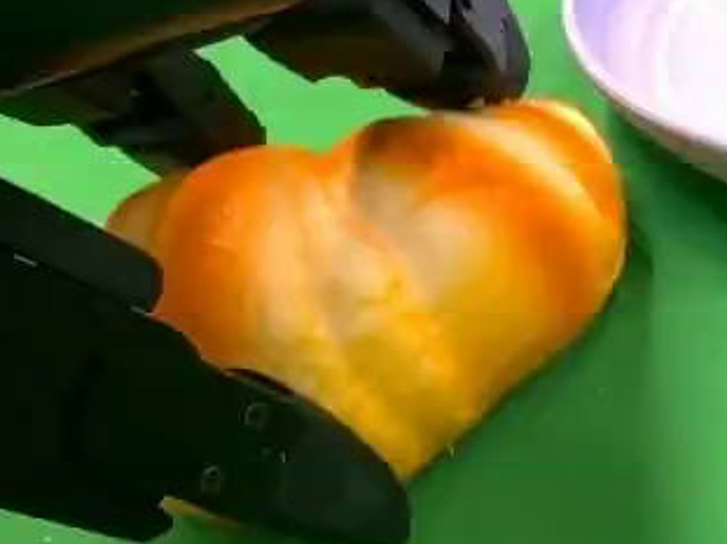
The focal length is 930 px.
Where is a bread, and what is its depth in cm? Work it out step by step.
Position in the image: (391, 262)
Edges: (337, 146), (484, 417)
Size in the image = sqrt((484 - 337)^2 + (417 - 146)^2) = 308 px
Real size ≈ 5.0 cm
Depth = focal length * real size / size in the image = 930 * 5.0 / 308 = 15.1 cm
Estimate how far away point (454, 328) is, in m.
0.139
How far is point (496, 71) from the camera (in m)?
0.154
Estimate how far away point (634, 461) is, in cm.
13.7
